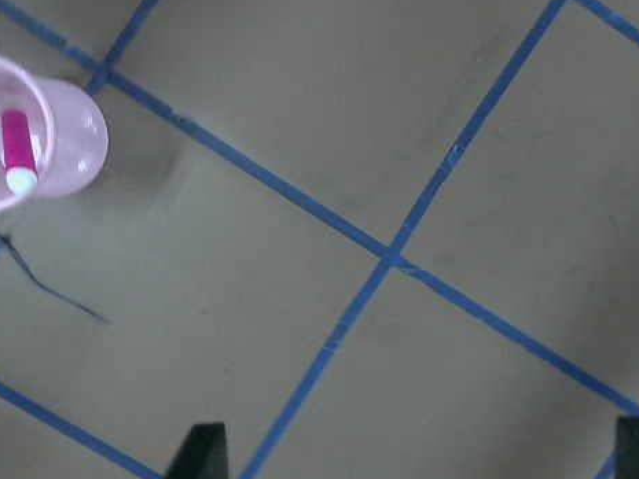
The range from the camera to the surface at <539, 305> is 48.4 centimetres.
The camera is separated from the surface at <52, 4> by 46.1 centimetres.
The surface at <138, 137> sits 47.3 centimetres from the camera.
The camera is separated from the surface at <348, 471> by 50.5 centimetres.
The surface at <628, 246> is at a depth of 47.6 centimetres.
The camera is separated from the surface at <591, 180> by 47.0 centimetres.
